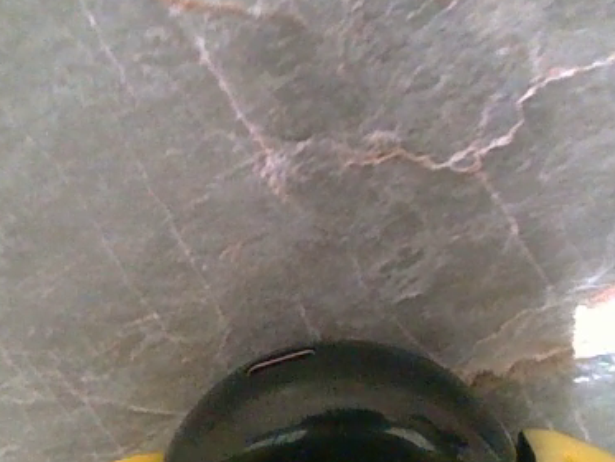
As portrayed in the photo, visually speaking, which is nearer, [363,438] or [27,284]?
[363,438]

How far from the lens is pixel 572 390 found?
95 millimetres

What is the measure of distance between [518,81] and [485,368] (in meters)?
0.041

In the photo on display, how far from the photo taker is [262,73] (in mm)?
86

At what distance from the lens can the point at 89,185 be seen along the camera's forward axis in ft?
0.300

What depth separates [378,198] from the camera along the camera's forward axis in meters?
0.089

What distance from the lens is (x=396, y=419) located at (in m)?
0.073

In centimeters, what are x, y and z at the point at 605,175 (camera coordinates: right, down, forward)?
(4.0, -0.7, 8.6)

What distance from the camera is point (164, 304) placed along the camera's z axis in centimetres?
9.5

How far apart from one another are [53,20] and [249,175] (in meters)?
0.032

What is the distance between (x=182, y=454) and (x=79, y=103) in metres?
0.048

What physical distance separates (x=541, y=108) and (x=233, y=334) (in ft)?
0.175

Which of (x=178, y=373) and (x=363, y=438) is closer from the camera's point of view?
(x=363, y=438)

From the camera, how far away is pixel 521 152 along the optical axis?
86 mm

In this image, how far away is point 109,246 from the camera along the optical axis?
0.094m

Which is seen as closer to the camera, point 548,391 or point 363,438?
point 363,438

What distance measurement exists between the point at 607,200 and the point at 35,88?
79mm

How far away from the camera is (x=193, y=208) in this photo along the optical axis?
9.1 cm

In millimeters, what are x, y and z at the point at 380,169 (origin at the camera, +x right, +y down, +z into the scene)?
(10, -8, 88)

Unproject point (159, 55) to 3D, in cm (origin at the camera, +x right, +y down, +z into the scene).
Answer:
(-1.9, -2.3, 8.6)
